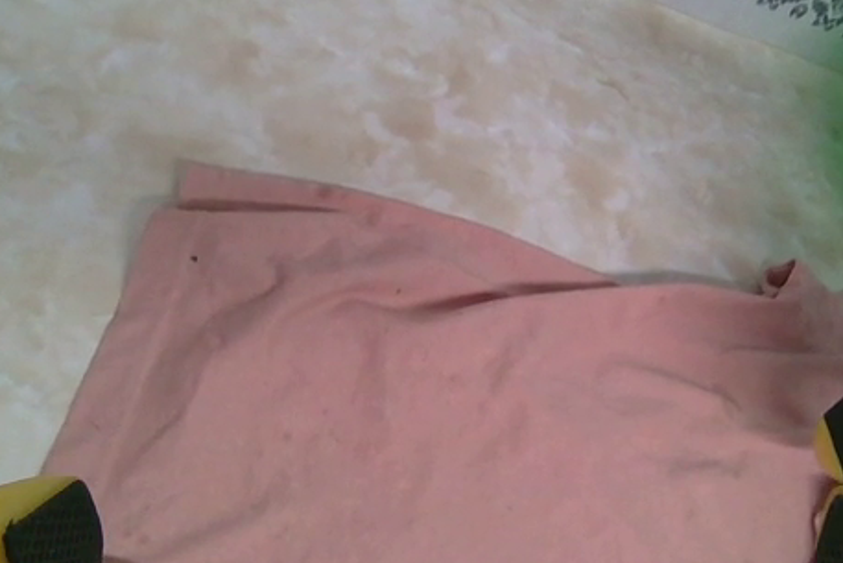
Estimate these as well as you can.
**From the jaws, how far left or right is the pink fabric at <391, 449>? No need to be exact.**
Left: 0.03 meters.

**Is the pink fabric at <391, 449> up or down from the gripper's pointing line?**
Down.

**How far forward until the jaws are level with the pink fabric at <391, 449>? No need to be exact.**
0.22 meters.

